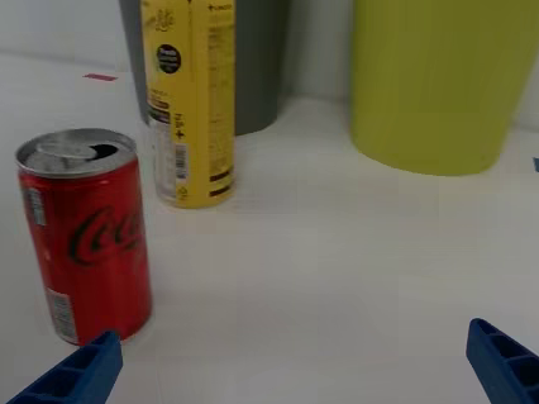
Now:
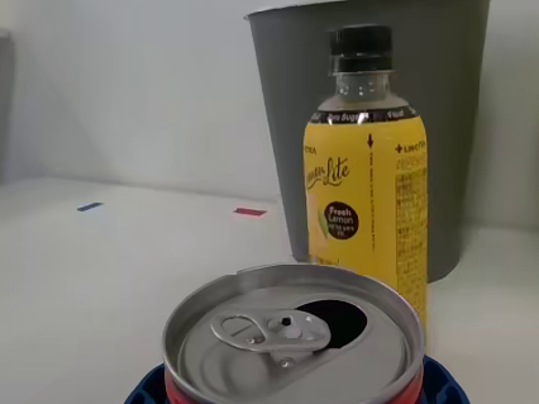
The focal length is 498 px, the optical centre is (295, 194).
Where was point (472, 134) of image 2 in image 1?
[289, 14]
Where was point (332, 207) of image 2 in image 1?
[162, 48]
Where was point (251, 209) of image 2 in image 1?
[102, 75]
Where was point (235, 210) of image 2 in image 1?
[87, 75]
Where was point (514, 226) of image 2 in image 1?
[325, 97]
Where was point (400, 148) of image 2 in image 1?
[211, 7]
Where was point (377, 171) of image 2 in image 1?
[194, 22]
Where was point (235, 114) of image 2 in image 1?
out of view
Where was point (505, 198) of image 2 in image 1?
[319, 74]
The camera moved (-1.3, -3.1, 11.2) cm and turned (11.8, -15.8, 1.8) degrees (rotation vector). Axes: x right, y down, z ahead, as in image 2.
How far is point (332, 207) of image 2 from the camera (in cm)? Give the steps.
Match in image 1: (162, 48)
Lens distortion: small
With the camera's turn undone = (162, 48) rotated by (-11.8, 15.8, -1.8) degrees = (302, 160)
Parallax in y = 160 - 207 = -47 px
Pixels from centre = 160 - 194 = -34 px
Depth = (focal length * move down - pixels from centre * move ahead) / parallax = (498 * (-3.1) - (-34) * 11.2) / (-47) = (-1543.8 - (-380.8)) / (-47) = -1163 / (-47) = 24.7 cm
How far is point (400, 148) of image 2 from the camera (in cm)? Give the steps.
Match in image 1: (211, 7)
Lens distortion: small
With the camera's turn undone = (211, 7) rotated by (-11.8, 15.8, -1.8) degrees = (347, 119)
Parallax in x = 347 - 400 = -53 px
Pixels from centre = 347 - 295 = 52 px
Depth = (focal length * move right - pixels from centre * move ahead) / parallax = (498 * (-1.3) - 52 * 11.2) / (-53) = (-647.4 - 582.4) / (-53) = -1229.8 / (-53) = 23.2 cm
